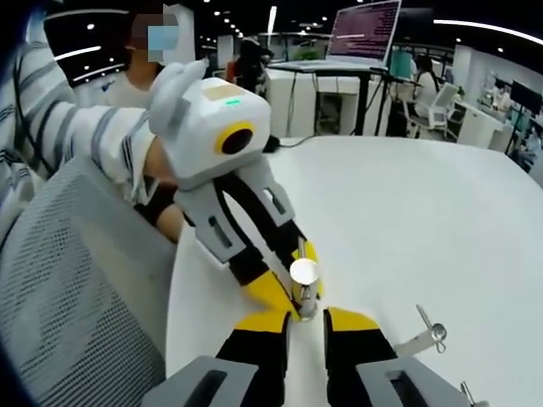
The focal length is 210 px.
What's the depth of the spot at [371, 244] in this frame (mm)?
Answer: Its depth is about 215 millimeters.
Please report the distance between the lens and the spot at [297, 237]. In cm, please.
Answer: Roughly 16.7 centimeters.
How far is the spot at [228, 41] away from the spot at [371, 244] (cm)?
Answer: Estimated: 567.9 centimeters.
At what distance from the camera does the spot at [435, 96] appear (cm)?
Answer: It's about 136.0 centimeters away.
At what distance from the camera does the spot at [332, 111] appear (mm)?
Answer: 2118 millimeters or so.
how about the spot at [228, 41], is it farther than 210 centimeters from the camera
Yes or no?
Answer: yes
